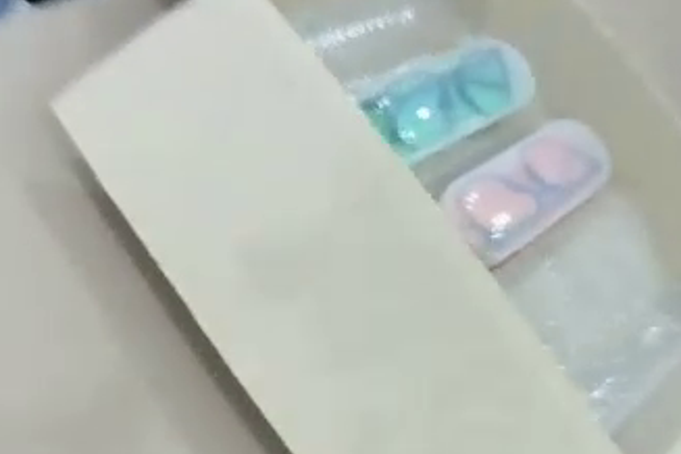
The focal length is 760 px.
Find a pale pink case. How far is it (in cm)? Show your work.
Pixel: (532, 188)
Edge pixels: (504, 148), (557, 223)
Apparent span = sqrt((557 - 504)**2 + (223 - 148)**2) = 92 px
Actual span ~ 6.6 cm
Distance from the camera = focal length * actual span / apparent span = 760 * 6.6 / 92 = 54.5 cm
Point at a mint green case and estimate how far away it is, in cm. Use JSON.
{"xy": [448, 96], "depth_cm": 50.5}
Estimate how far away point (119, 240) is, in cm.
39.9
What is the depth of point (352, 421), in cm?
35.9
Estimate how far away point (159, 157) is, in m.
0.372
